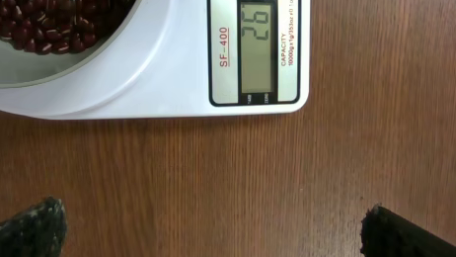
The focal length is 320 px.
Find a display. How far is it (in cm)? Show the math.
Pixel: (257, 79)
Endpoints: (257, 3), (257, 92)
Apparent size = 92 - 3 = 89 px
Actual size ≈ 5.2 cm
Distance = focal length · actual size / apparent size = 320 · 5.2 / 89 = 18.7 cm
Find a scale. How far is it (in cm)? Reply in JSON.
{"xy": [204, 54], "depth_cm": 18.5}
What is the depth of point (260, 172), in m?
0.219
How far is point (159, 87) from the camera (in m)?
0.184
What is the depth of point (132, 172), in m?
0.215
